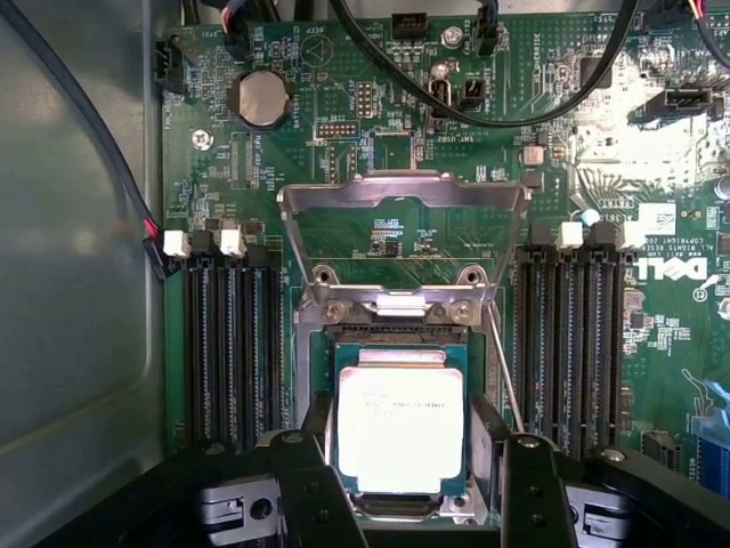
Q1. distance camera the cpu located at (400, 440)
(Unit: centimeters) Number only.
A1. 14.3

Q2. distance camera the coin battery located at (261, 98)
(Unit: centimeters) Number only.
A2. 16.5

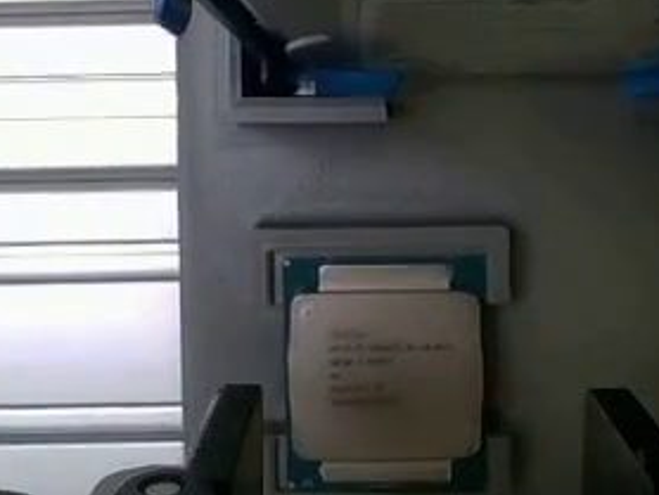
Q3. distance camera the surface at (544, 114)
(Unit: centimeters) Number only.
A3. 21.2

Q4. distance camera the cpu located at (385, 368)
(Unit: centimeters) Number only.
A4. 20.7

